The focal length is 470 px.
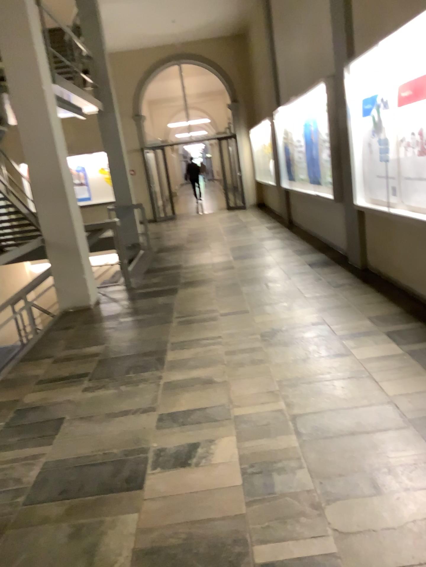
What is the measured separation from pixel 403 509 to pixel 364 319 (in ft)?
7.21

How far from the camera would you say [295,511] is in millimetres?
1902

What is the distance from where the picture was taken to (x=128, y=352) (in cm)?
390

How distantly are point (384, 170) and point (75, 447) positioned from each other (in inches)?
136

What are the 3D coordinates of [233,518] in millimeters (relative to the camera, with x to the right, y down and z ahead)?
(78, 962, 1913)

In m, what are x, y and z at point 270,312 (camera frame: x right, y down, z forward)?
(0.53, 0.28, 4.37)

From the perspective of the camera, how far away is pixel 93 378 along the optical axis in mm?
3475

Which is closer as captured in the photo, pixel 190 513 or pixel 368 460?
pixel 190 513

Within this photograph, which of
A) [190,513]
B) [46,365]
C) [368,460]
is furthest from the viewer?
[46,365]

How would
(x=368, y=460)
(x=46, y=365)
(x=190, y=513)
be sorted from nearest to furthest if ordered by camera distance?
(x=190, y=513) → (x=368, y=460) → (x=46, y=365)

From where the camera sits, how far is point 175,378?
329cm

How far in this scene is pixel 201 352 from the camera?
145 inches

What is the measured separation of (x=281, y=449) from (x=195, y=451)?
44cm

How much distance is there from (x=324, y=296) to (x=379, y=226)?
2.94 ft

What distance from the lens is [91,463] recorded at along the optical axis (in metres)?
2.43

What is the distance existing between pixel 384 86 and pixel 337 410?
2.90 m

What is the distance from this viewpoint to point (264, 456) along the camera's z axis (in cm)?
228

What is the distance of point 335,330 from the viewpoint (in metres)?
3.73

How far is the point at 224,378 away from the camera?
10.4 ft

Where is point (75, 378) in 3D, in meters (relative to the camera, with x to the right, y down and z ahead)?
(-1.03, 0.73, 3.52)

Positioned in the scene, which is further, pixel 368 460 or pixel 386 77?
pixel 386 77

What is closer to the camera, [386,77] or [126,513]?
[126,513]

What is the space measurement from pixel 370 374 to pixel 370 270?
7.35 ft
